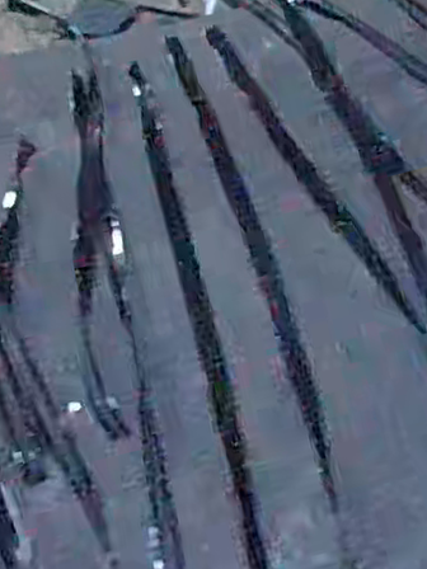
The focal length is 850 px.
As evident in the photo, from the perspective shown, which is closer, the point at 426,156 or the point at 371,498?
the point at 371,498

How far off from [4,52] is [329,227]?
35.1 cm

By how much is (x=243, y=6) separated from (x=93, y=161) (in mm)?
217

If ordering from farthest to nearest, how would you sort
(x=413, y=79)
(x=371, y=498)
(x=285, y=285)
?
(x=413, y=79), (x=285, y=285), (x=371, y=498)

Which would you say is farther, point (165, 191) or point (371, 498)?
point (165, 191)

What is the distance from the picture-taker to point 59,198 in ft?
2.16

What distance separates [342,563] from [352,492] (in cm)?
4.1

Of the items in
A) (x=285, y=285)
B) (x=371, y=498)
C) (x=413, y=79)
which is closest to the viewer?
(x=371, y=498)

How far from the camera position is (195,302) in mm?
608

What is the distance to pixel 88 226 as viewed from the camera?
2.107ft

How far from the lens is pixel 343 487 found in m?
0.55

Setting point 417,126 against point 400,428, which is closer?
point 400,428

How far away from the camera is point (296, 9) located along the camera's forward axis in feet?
2.45

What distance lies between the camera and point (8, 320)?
1.979 ft

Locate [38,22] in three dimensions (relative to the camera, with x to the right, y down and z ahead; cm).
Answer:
(-16.7, -24.9, 79.1)

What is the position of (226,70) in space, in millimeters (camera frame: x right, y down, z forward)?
(11, -183, 714)

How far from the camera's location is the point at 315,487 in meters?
0.55

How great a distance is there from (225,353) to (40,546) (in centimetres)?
15.9

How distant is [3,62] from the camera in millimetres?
760

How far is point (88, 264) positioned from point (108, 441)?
0.427ft

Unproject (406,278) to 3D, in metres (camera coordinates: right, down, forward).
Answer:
(0.137, -0.004, 0.608)

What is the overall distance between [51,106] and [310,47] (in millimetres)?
229

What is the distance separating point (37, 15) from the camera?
2.611ft
